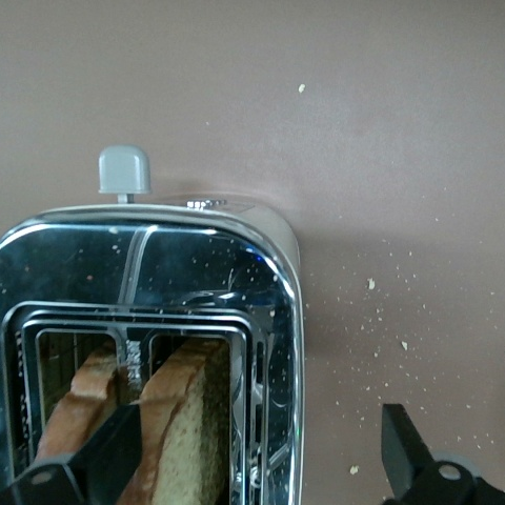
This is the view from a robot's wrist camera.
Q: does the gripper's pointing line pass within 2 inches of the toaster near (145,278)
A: no
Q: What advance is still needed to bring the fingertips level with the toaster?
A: approximately 0.6 inches
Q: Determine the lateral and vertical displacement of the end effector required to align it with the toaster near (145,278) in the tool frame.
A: left: 2.0 inches / up: 2.0 inches
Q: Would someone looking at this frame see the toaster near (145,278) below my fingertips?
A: no
